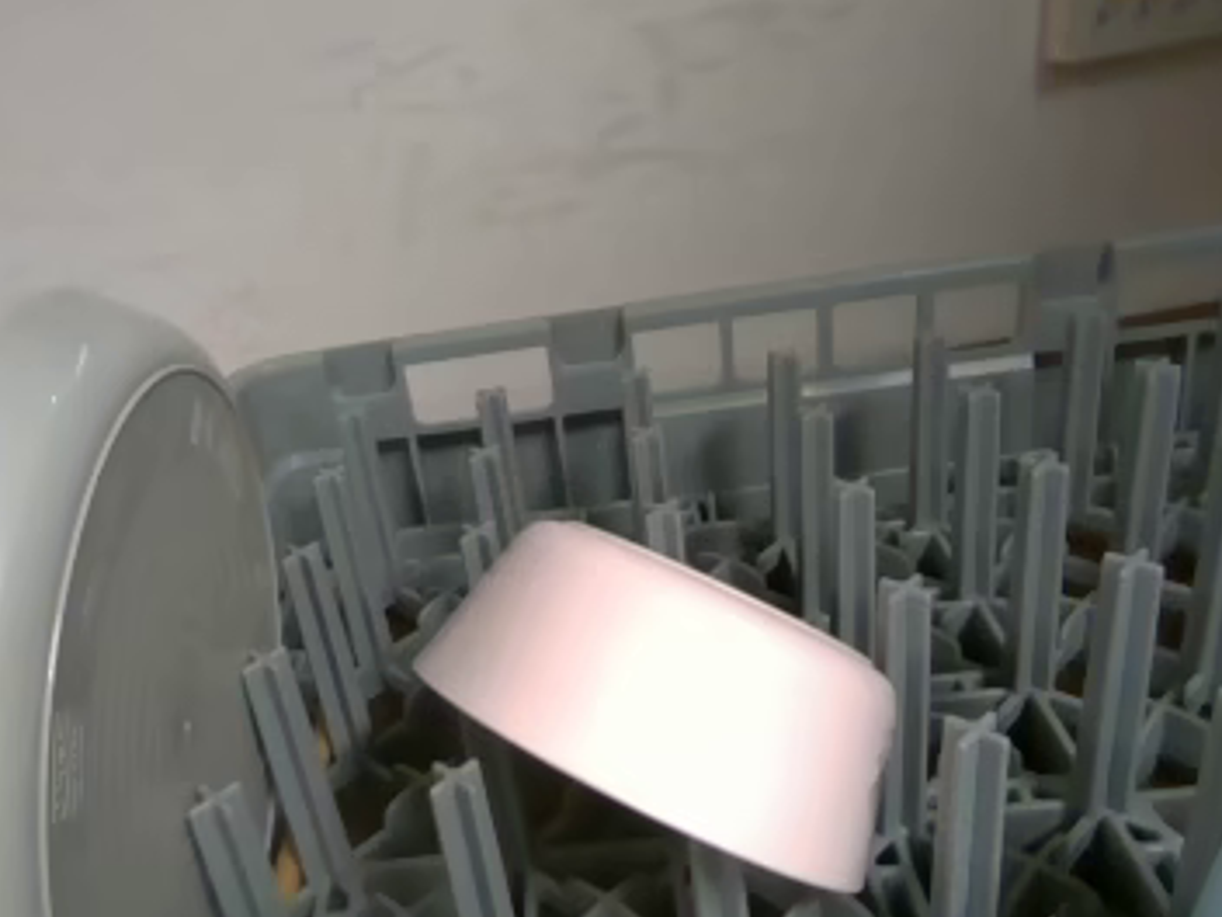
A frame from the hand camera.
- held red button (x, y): not in this picture
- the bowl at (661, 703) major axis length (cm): 10
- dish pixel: (53, 720)
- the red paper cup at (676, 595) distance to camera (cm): no red paper cup in view
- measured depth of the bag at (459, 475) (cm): not found
